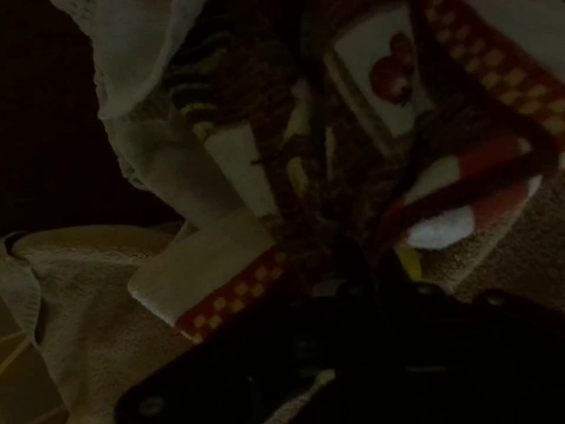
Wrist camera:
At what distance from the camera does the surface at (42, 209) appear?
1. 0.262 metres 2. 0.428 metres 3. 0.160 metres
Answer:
2
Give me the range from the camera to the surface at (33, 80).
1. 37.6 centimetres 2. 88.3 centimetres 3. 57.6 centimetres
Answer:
1
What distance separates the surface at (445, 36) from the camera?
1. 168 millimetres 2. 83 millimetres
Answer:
1
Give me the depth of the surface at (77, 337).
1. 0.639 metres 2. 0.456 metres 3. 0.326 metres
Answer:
2
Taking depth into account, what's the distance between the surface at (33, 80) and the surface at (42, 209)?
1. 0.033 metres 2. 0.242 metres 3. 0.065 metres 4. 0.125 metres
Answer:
4
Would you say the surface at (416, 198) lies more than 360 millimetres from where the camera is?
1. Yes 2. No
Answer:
2
